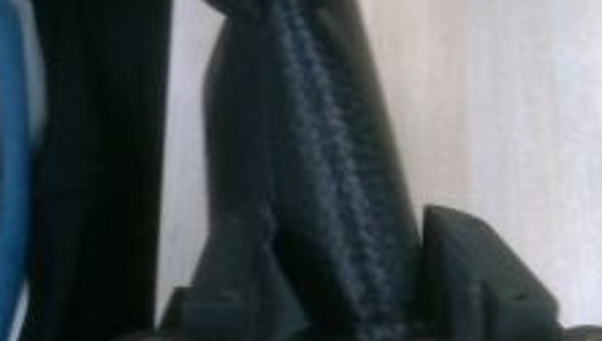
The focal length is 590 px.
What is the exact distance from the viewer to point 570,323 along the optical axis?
18.3 centimetres

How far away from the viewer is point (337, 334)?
89mm

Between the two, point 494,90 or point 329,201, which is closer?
point 329,201

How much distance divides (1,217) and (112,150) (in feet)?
0.17

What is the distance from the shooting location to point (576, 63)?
196 millimetres

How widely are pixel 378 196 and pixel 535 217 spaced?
0.11m

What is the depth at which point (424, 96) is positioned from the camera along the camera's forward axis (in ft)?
0.67

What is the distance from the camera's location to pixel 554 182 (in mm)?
191

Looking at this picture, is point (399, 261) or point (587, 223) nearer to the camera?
point (399, 261)

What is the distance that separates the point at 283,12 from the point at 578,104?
12.8 cm

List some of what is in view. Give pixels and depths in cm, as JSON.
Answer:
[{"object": "pouch", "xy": [329, 161], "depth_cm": 9.7}]

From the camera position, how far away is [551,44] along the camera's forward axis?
199 millimetres

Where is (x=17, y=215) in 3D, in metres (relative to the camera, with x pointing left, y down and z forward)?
(0.115, 0.018, 0.237)

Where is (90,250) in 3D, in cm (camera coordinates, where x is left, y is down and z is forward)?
(8.8, 3.4, 24.4)

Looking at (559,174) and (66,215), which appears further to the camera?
(66,215)

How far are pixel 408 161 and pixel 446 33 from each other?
0.151 feet

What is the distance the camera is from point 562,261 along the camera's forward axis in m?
0.19

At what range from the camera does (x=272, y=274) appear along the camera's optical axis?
0.09 m
